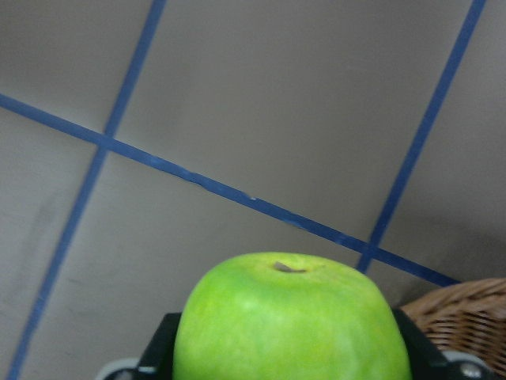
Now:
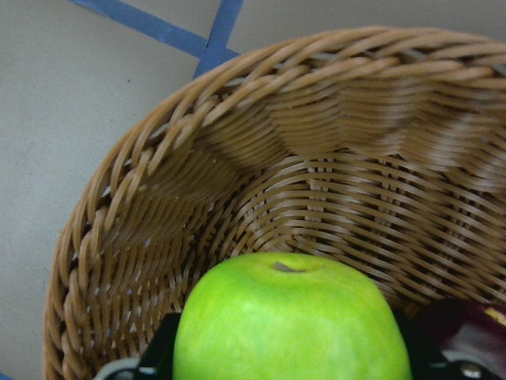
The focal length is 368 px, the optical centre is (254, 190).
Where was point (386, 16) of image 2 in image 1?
[470, 229]
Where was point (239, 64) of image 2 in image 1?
[438, 297]
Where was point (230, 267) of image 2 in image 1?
moved
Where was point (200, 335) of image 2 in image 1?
moved
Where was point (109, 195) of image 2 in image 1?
hidden
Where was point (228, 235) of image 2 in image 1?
hidden
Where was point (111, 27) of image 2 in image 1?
[308, 236]
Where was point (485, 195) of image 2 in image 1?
out of view
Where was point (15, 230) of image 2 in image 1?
hidden
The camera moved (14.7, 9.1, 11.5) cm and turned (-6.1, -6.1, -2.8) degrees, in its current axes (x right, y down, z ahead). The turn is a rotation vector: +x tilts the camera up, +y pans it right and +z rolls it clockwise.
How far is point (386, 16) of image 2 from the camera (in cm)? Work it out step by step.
Same point in image 1: (470, 229)
Lens distortion: small
Without the rotation = (470, 229) rotated by (6.1, 6.1, 2.8) degrees = (523, 203)
Parallax in y = 203 − 16 = 187 px
Pixels from centre = 203 − 190 = 13 px
Depth = (focal length × move down − pixels from centre × move ahead) ÷ parallax = (368 × 9.1 − 13 × 11.5) ÷ 187 = (3348.8 − 149.5) ÷ 187 = 3199.3 ÷ 187 = 17.1 cm
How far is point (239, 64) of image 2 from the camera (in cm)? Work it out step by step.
Same point in image 1: (438, 297)
Lens distortion: small
Without the rotation = (438, 297) rotated by (6.1, 6.1, 2.8) degrees = (479, 271)
Parallax in x = 479 − 239 = 240 px
Pixels from centre = 479 − 254 = 225 px
Depth = (focal length × move right − pixels from centre × move ahead) ÷ parallax = (368 × 14.7 − 225 × 11.5) ÷ 240 = (5409.6 − 2587.5) ÷ 240 = 2822.1 ÷ 240 = 11.8 cm
